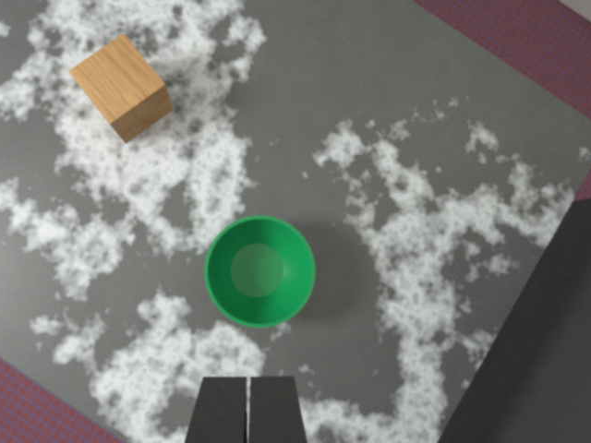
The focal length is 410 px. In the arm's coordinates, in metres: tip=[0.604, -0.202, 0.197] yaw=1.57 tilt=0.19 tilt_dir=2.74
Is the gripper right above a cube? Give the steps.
Cube: at (123, 88)
Going straight down, the gripper lands at: (231, 303)
Error right in the image: about -0.088 m
Error up in the image: about 0.178 m
Image right, in the arm's axes = (cos(yaw), sin(yaw)) = (cos(1.57), sin(1.57)) = (0.001, 1.000)
Image up, in the arm's axes = (-sin(yaw), cos(yaw)) = (-1.000, 0.001)
Move = error right * image right + error up * image up = -0.088 * (0.001, 1.000) + 0.178 * (-1.000, 0.001) = (-0.178, -0.088) m
New position = tip + move = (0.604, -0.202) + (-0.178, -0.088) = (0.426, -0.290) m
Length of the move = sqrt((-0.178)^2 + (-0.088)^2) = 0.199 m
Lined up (within 0.02 m)? 0.199 >= 0.02, so no
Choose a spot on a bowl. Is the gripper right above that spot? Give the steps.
Bowl: at (259, 271)
Going straight down, the gripper lands at: (231, 303)
Error right in the image: about 0.026 m
Error up in the image: about 0.027 m
Image right, in the arm's axes = (cos(yaw), sin(yaw)) = (cos(1.57), sin(1.57)) = (0.001, 1.000)
Image up, in the arm's axes = (-sin(yaw), cos(yaw)) = (-1.000, 0.001)
Move = error right * image right + error up * image up = 0.026 * (0.001, 1.000) + 0.027 * (-1.000, 0.001) = (-0.027, 0.026) m
New position = tip + move = (0.604, -0.202) + (-0.027, 0.026) = (0.577, -0.176) m
Length of the move = sqrt((-0.027)^2 + 0.026^2) = 0.037 m
Lined up (within 0.02 m)? 0.037 >= 0.02, so no
